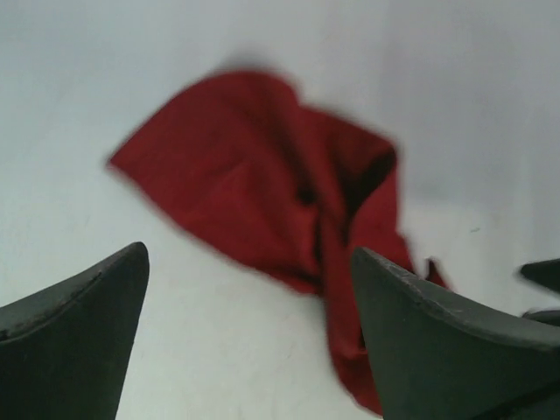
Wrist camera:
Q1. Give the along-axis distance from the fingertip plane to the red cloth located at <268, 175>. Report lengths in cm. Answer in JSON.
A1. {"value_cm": 12.8}

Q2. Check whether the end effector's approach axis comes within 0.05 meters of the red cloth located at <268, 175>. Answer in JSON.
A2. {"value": false}

